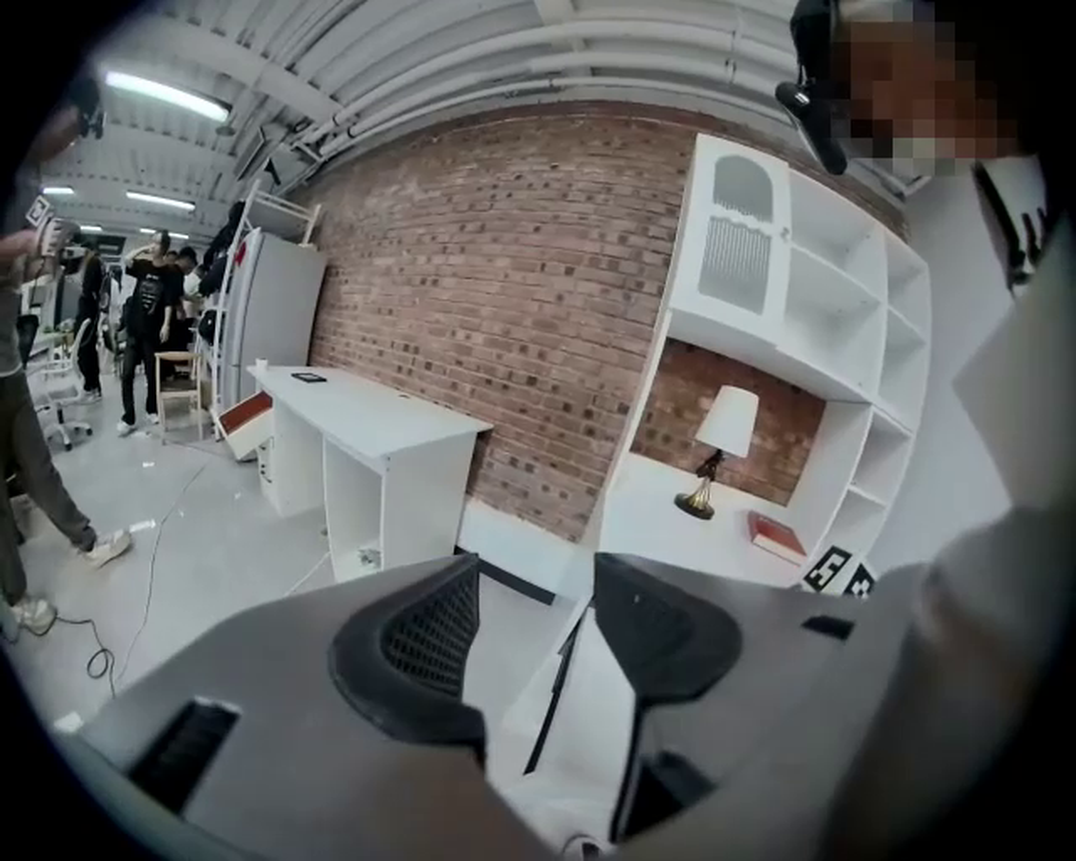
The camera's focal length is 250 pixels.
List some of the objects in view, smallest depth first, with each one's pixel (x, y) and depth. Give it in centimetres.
white desk: [641, 517]; 57.6 cm
white table lamp: [728, 426]; 58.5 cm
white desk: [387, 466]; 61.1 cm

